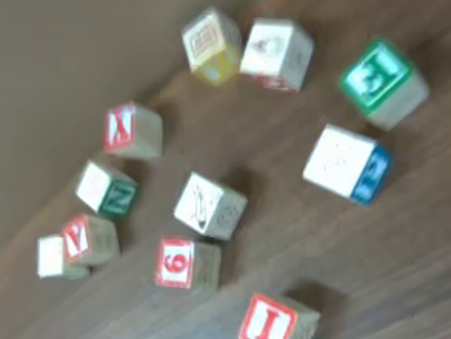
[request] Width across the blue-lettered cube located at (x=348, y=164), please. [centimeters] Answer in a sentence.
[reply] It measures about 4.2 centimeters.
